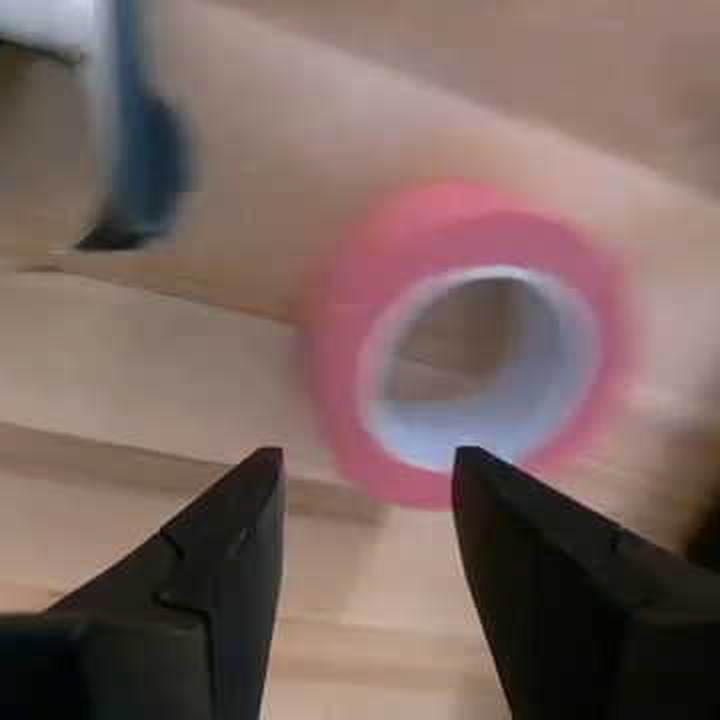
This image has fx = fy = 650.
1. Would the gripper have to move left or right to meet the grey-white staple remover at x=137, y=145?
left
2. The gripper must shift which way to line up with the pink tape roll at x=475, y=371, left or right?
right
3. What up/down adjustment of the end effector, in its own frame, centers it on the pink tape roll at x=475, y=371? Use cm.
0.7 centimetres up
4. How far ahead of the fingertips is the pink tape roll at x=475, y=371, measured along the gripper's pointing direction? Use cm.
2.9 centimetres
